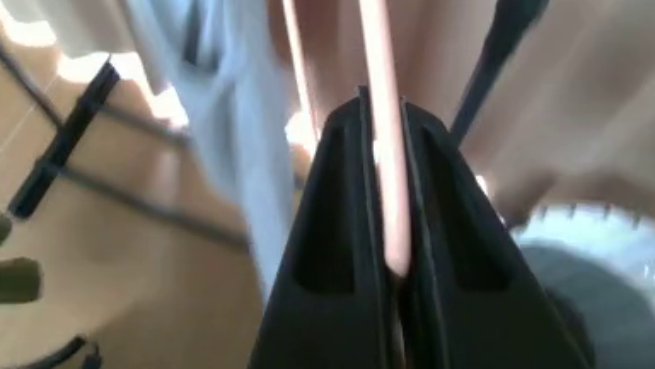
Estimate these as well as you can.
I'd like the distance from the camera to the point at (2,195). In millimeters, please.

around 1124 millimetres

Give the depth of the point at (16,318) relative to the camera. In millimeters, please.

around 1053 millimetres

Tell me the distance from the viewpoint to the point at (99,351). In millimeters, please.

around 1036 millimetres

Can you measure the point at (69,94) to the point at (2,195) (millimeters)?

around 245 millimetres

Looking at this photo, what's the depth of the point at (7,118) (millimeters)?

around 1176 millimetres

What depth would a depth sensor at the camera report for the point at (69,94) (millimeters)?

around 1197 millimetres

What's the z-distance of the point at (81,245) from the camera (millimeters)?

around 1096 millimetres

